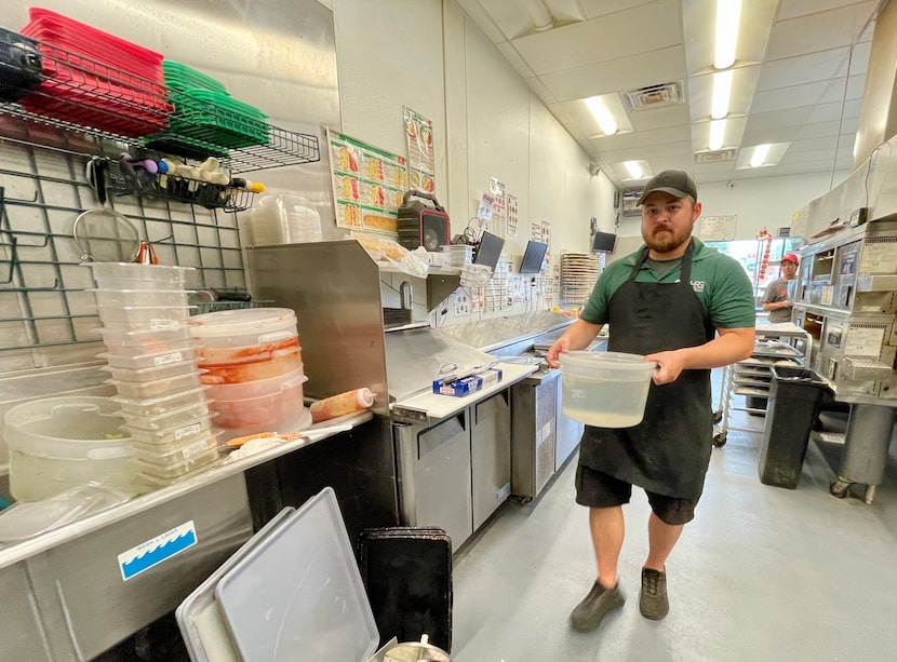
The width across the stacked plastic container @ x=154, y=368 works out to 0.174 meters.
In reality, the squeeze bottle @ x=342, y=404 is 0.059 meters wide.
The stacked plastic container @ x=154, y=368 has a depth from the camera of 0.903 meters.
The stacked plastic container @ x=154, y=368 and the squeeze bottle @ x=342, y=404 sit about 0.470 meters from each other.
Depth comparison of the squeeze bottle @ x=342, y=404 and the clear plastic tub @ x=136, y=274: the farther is the squeeze bottle.
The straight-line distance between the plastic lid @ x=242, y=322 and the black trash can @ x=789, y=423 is 2.435 meters.
